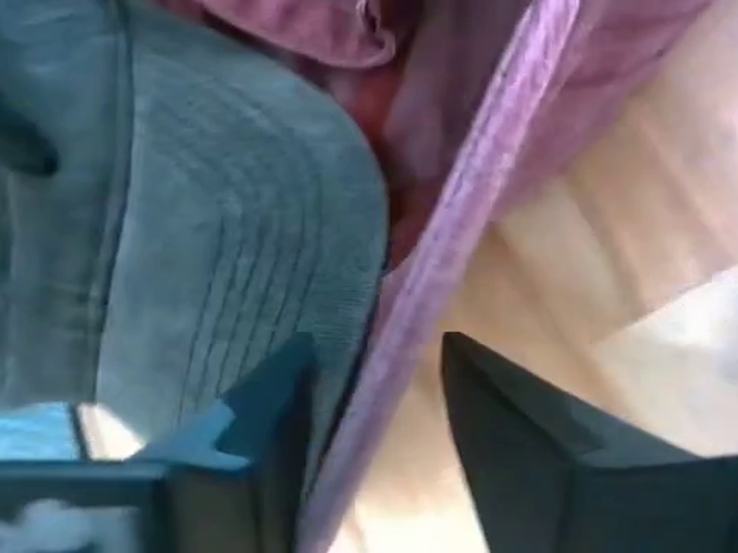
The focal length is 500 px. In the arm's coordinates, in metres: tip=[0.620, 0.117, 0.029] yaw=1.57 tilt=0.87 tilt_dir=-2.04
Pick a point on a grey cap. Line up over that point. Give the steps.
Grey cap: at (194, 243)
Going straight down, the gripper lands at: (390, 363)
Error right in the picture: about -0.047 m
Error up in the picture: about 0.027 m
Picture right, in the arm's axes = (cos(yaw), sin(yaw)) = (cos(1.57), sin(1.57)) = (0.001, 1.000)
Picture up, in the arm's axes = (-sin(yaw), cos(yaw)) = (-1.000, 0.001)
Move = error right * picture right + error up * picture up = -0.047 * (0.001, 1.000) + 0.027 * (-1.000, 0.001) = (-0.027, -0.047) m
New position = tip + move = (0.620, 0.117) + (-0.027, -0.047) = (0.593, 0.070) m
Length of the move = sqrt((-0.027)^2 + (-0.047)^2) = 0.054 m
Lined up before moving (within 0.02 m)? 0.054 >= 0.02, so no
